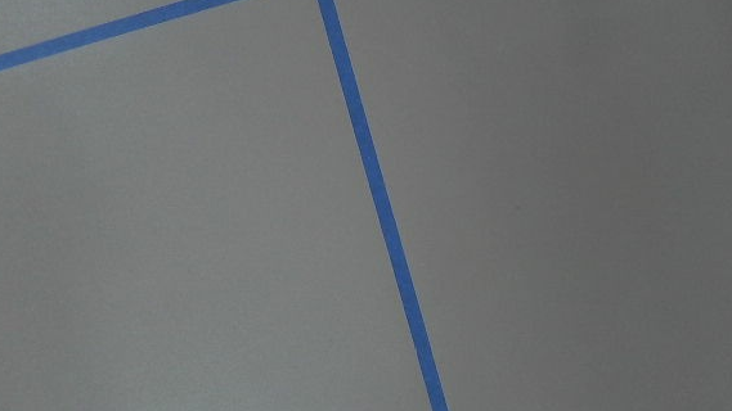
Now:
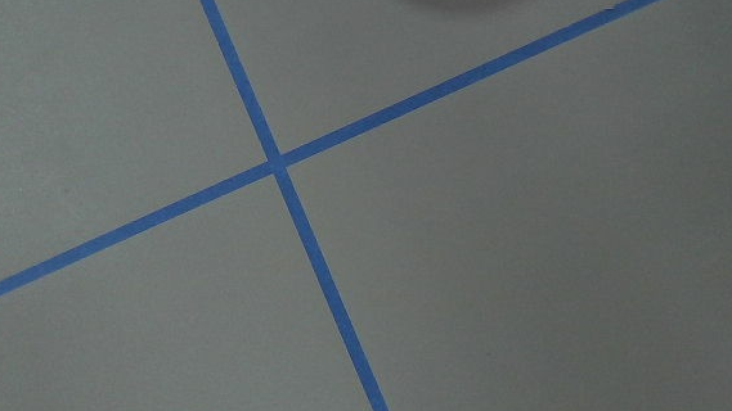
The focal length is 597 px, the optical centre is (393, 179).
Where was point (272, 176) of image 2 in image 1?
out of view
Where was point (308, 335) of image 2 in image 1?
[328, 163]
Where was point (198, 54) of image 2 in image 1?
out of view
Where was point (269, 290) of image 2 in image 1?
[292, 109]
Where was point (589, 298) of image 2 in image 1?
[638, 167]
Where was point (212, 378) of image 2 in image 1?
[220, 193]
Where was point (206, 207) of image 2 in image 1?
[232, 7]
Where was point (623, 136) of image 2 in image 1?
out of view
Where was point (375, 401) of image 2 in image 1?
[390, 241]
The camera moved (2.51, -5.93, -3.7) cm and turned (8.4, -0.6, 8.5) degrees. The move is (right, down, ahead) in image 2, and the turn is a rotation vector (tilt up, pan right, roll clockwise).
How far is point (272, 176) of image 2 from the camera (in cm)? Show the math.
Match in image 1: out of view, so can't triangulate
Estimated depth ≈ 44.1 cm
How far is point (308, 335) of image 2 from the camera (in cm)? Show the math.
Match in image 1: (328, 163)
Lens distortion: small
Corrected for the turn = (328, 163) rotated by (-8.4, 0.6, -8.5) degrees = (339, 260)
Shift in y = 260 − 335 = -75 px
Pixels from centre = 260 − 179 = 81 px
Depth = (focal length × move down − pixels from centre × move ahead) ÷ shift = (597 × (-5.93) − 81 × (-3.7)) ÷ (-75) = (-3540.21 − (-299.7)) ÷ (-75) = -3240.51 ÷ (-75) = 43.2 cm
